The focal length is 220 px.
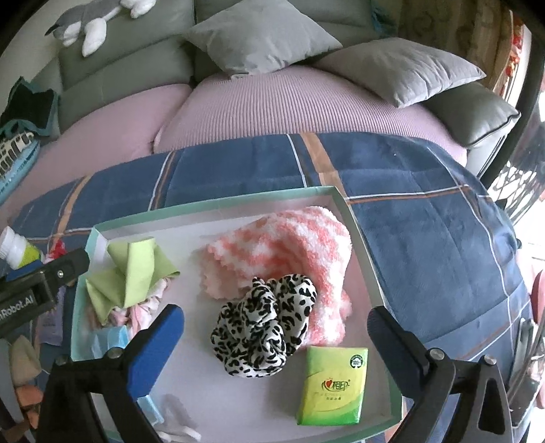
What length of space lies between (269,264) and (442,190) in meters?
0.263

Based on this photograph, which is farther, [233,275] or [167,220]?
[167,220]

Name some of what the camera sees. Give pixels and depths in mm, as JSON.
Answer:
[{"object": "leopard scrunchie", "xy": [266, 326], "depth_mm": 122}]

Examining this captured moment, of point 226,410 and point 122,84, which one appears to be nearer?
point 226,410

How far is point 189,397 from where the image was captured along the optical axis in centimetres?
12.9

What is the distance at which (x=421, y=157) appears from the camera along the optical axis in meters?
0.281

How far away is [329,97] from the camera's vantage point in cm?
42.1

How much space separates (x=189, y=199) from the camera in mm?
252

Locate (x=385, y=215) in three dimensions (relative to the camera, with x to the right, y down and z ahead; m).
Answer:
(0.127, -0.009, 0.226)

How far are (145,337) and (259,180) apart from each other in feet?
0.734

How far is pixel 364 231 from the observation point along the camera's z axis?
21.6cm

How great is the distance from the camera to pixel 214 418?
0.119 meters

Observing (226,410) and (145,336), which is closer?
(145,336)

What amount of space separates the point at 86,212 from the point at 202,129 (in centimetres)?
25.6

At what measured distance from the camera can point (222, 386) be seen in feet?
0.449

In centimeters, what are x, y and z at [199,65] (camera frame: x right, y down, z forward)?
(-28.1, -61.1, 66.9)

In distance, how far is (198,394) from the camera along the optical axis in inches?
5.18

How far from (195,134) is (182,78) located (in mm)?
546
